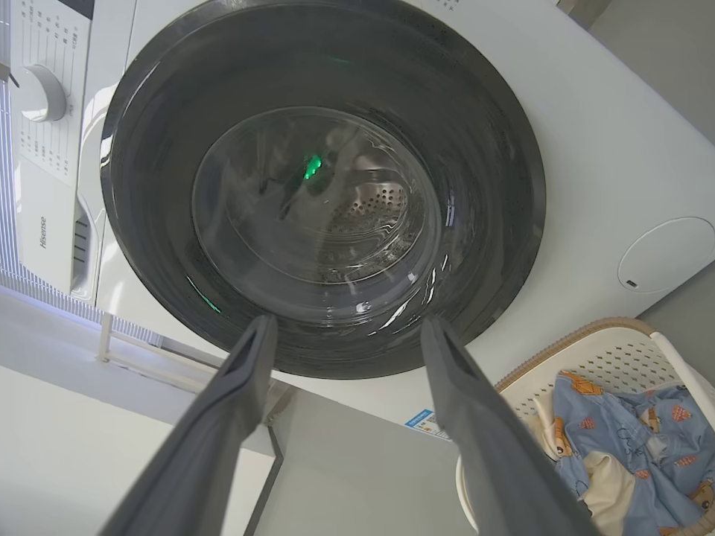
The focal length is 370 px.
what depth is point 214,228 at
approx. 0.45 metres
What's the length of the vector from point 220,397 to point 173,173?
approx. 0.36 metres
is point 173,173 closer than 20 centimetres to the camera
no
